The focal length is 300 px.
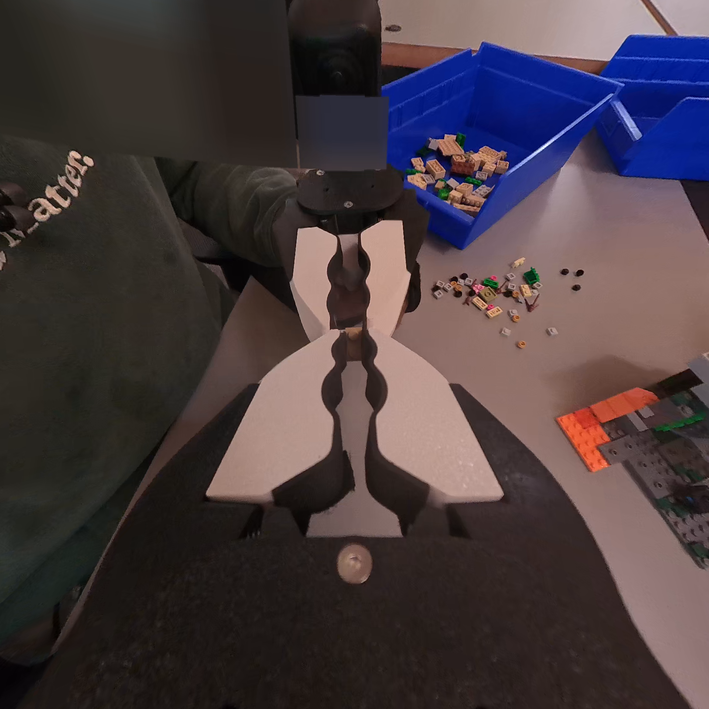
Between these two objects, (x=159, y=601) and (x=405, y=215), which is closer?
(x=159, y=601)

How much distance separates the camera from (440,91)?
1.448ft

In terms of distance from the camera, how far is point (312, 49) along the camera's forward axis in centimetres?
14.2

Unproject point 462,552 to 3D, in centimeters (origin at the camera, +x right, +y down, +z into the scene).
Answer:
(1.9, 3.4, 5.1)

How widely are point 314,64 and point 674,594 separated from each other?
1.329 ft

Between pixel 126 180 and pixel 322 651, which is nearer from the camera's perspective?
pixel 322 651

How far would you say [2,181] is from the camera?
150 mm

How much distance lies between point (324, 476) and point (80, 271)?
8.85 inches

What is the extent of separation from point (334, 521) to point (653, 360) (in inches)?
13.78

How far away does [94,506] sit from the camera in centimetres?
23.0

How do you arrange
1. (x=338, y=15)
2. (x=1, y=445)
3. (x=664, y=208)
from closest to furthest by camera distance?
(x=338, y=15), (x=1, y=445), (x=664, y=208)

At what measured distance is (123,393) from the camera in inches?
9.01

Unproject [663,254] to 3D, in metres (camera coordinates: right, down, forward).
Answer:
(0.389, -0.126, 0.375)

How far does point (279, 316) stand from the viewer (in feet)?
1.086

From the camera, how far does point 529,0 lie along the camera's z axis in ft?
2.202

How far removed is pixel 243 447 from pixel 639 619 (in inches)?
11.99

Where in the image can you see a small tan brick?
(353, 341)

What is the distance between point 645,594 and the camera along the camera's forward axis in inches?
8.33
